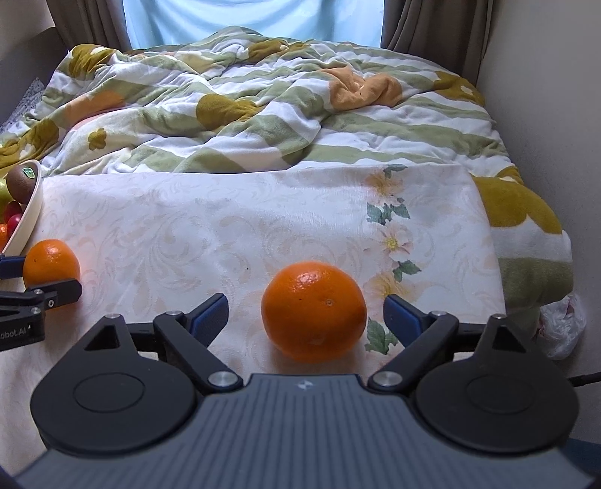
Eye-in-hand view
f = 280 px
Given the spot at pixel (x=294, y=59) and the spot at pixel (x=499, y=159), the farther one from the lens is the spot at pixel (x=294, y=59).
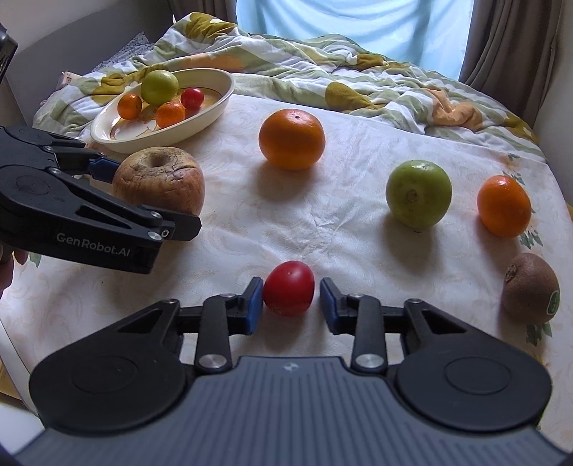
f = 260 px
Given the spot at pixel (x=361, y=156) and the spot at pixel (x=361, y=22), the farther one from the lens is the spot at pixel (x=361, y=22).
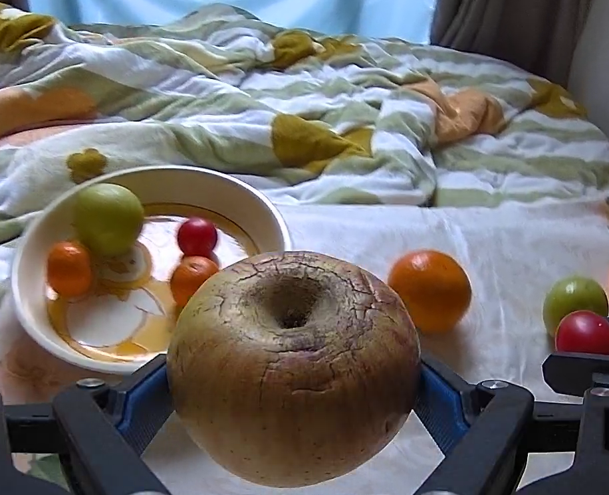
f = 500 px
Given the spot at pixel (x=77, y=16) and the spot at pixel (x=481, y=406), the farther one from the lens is the spot at pixel (x=77, y=16).
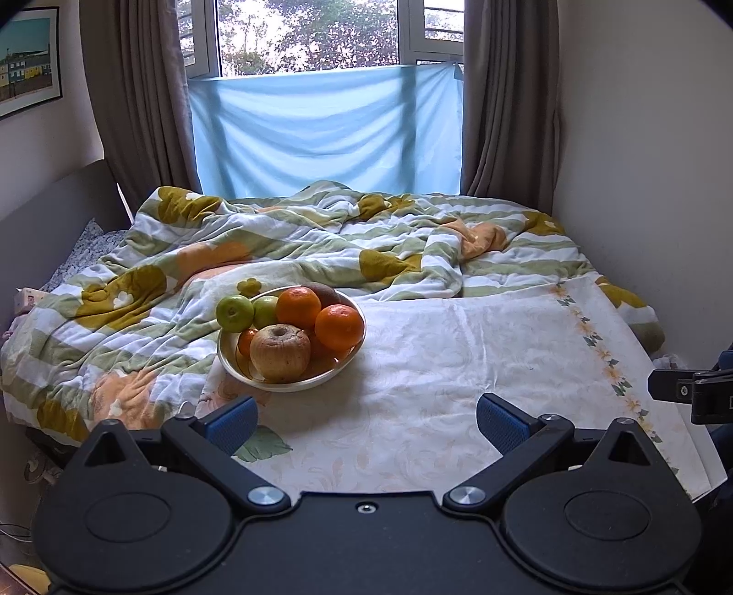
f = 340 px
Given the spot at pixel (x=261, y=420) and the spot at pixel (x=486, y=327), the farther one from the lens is the spot at pixel (x=486, y=327).
